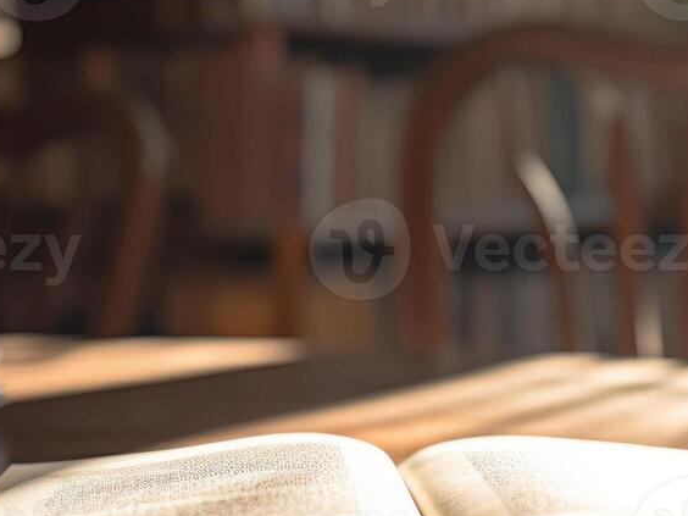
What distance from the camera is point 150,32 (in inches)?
109

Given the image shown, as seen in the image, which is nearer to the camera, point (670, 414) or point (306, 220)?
point (670, 414)

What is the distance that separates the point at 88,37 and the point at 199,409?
2036 mm

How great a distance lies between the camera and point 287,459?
56 cm

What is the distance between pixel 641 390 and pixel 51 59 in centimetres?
205

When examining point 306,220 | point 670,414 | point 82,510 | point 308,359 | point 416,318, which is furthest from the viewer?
point 306,220

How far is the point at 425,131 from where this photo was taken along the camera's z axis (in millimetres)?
1472

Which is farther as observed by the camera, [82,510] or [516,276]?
[516,276]

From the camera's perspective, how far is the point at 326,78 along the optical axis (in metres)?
2.80

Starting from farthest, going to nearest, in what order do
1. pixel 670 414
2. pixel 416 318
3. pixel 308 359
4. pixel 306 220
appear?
1. pixel 306 220
2. pixel 416 318
3. pixel 308 359
4. pixel 670 414

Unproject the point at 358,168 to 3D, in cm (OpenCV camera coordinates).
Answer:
(2, -16, 292)

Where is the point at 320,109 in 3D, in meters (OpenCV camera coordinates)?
(-0.04, -0.25, 2.79)

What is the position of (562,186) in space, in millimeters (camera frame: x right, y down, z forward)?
(461, -152, 3533)

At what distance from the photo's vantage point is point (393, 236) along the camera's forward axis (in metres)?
2.93

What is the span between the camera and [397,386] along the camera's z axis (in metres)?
1.02

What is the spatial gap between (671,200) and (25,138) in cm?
166

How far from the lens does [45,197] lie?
2960 millimetres

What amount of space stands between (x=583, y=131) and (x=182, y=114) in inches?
43.3

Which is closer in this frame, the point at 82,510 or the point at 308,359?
the point at 82,510

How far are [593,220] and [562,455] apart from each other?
8.55 ft

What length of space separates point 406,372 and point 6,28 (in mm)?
3612

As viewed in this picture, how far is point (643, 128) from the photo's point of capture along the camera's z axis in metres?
3.53

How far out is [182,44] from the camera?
2.76 m
